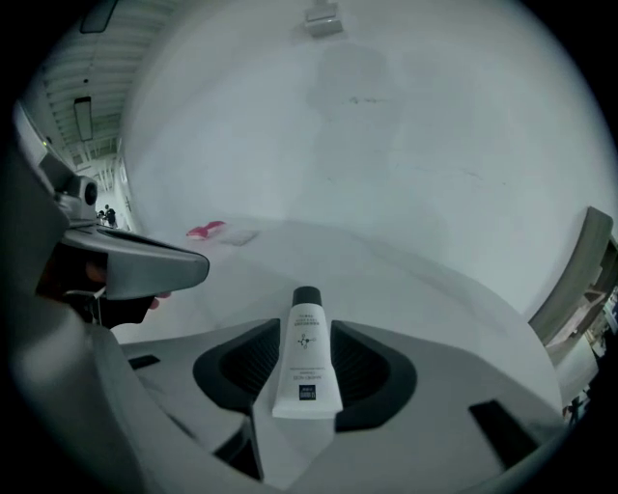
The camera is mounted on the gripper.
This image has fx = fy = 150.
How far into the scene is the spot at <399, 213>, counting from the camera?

29.4cm from the camera.

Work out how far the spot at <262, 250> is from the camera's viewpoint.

I'd say 28.9cm.

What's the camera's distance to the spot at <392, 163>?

I'd estimate 26.0cm.

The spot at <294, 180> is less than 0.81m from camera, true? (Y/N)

Y

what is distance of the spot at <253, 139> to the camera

About 35.1cm.

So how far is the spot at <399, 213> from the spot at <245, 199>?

They're about 45.9cm apart.

